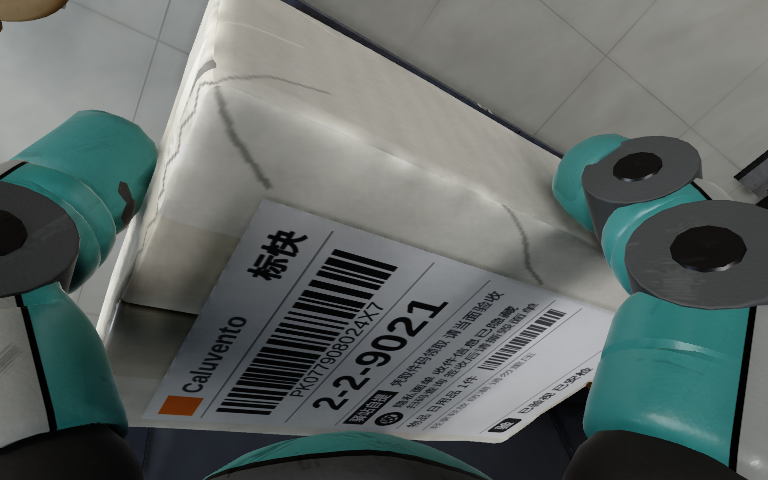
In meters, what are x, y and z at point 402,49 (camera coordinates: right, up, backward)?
(0.054, 0.554, -1.294)

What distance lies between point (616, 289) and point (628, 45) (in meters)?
1.645

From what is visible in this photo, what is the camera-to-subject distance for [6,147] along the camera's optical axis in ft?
4.117

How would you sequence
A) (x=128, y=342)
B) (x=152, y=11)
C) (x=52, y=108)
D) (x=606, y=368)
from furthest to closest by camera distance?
(x=52, y=108)
(x=152, y=11)
(x=128, y=342)
(x=606, y=368)

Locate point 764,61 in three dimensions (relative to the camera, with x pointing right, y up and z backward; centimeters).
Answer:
(137.0, 64.2, -160.3)

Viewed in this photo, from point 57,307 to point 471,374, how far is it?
0.103 m

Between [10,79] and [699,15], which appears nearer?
[10,79]

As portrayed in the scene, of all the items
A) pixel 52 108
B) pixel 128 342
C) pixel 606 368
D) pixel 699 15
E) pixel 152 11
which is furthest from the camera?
pixel 699 15

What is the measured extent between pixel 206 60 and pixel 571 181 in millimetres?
77

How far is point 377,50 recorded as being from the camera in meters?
1.138

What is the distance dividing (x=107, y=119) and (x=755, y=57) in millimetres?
2122

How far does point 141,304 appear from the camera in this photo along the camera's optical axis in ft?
0.270

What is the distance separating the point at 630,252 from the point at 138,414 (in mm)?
114

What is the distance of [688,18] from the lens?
4.648 feet

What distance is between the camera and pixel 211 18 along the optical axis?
0.235ft

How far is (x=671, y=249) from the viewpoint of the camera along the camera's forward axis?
0.071 metres

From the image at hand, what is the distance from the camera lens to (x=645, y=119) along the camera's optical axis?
1.679 m

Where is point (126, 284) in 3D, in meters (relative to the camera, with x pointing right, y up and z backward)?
(-0.046, -0.008, -0.080)

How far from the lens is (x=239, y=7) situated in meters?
0.077

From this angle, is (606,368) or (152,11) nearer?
(606,368)

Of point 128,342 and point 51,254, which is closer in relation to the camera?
point 51,254

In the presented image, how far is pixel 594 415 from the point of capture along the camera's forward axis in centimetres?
6.3

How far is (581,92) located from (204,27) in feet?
5.532
